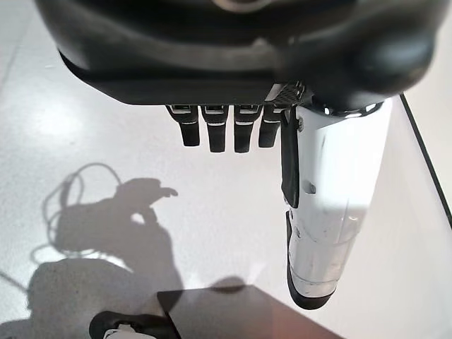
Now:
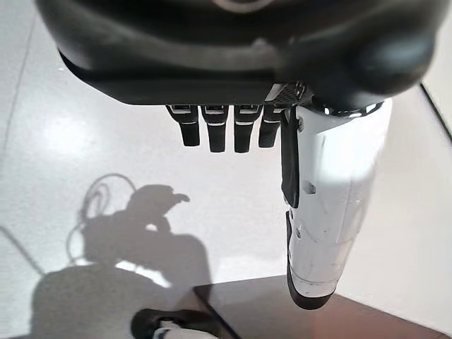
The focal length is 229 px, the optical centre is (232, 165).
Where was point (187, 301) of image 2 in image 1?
[149, 307]
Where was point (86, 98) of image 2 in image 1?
[72, 98]
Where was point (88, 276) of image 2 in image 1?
[52, 276]
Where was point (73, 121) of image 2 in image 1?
[56, 120]
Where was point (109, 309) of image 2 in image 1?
[70, 309]
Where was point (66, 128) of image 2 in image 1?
[47, 126]
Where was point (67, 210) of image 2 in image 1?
[39, 209]
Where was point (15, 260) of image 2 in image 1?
out of view
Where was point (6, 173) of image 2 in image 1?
out of view
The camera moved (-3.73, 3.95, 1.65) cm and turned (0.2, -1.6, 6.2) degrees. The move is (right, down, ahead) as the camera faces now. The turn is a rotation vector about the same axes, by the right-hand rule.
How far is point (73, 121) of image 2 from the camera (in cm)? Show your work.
Same point in image 1: (56, 120)
Lens distortion: small
Without the rotation = (56, 120) rotated by (-0.2, 1.6, -6.2) degrees = (62, 140)
Disparity in y = 140 - 121 = 19 px
Pixels from centre = 140 - 165 = -25 px
Depth = (focal length * move down - pixels from centre * move ahead) / disparity = (229 * 3.95 - (-25) * 1.65) / 19 = (904.55 - (-41.25)) / 19 = 945.8 / 19 = 49.8 cm
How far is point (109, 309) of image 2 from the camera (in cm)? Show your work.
Same point in image 1: (70, 309)
Lens distortion: small
Without the rotation = (70, 309) rotated by (-0.2, 1.6, -6.2) degrees = (95, 324)
Disparity in y = 324 - 309 = 15 px
Pixels from centre = 324 - 165 = 159 px
Depth = (focal length * move down - pixels from centre * move ahead) / disparity = (229 * 3.95 - 159 * 1.65) / 15 = (904.55 - 262.35) / 15 = 642.2 / 15 = 42.8 cm
